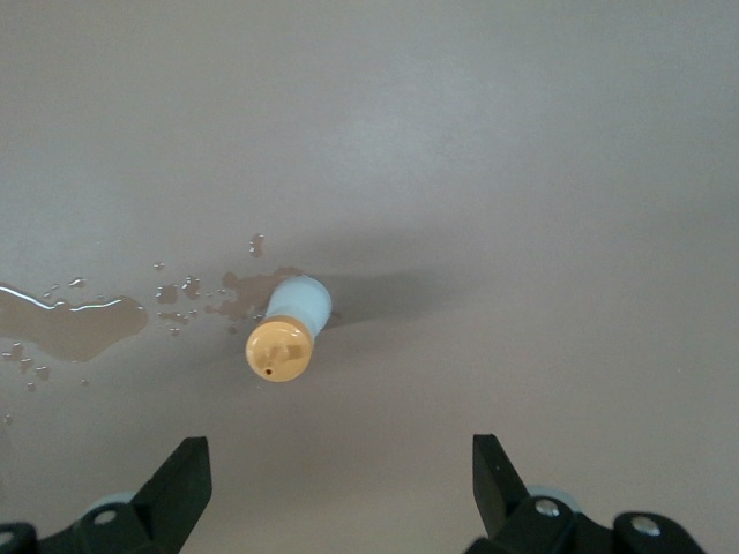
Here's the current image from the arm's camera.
range the surface at (x=674, y=164) to the surface at (x=74, y=169) (mm) = 676
depth at the surface at (x=276, y=503) (mm) = 577
spatial distance the surface at (x=475, y=448) to the surface at (x=672, y=115) (mm) = 519
lens-to-surface at (x=74, y=169) distance (mm) = 490
viewer distance to the surface at (x=582, y=286) (mm) = 531
